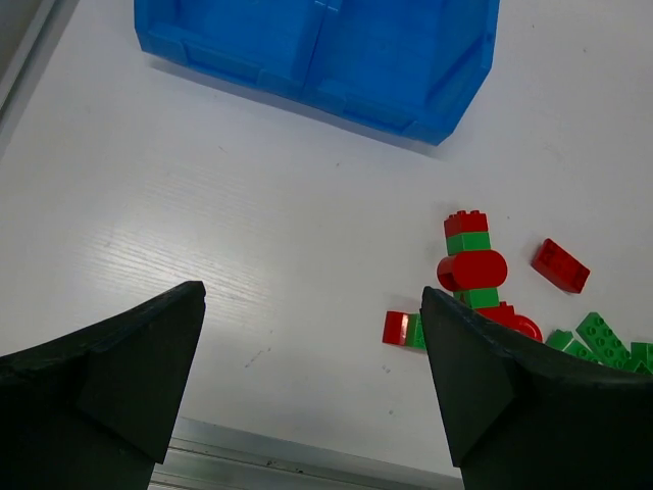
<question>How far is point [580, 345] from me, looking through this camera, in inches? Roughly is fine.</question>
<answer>about 16 in</answer>
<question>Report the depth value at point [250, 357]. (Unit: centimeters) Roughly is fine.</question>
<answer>about 37 cm</answer>
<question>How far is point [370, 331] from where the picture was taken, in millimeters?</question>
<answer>about 395 mm</answer>
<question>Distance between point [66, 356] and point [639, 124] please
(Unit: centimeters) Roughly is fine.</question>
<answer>about 67 cm</answer>
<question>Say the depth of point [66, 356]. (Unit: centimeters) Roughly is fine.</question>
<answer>about 8 cm</answer>
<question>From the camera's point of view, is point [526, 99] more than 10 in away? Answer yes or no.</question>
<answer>yes</answer>
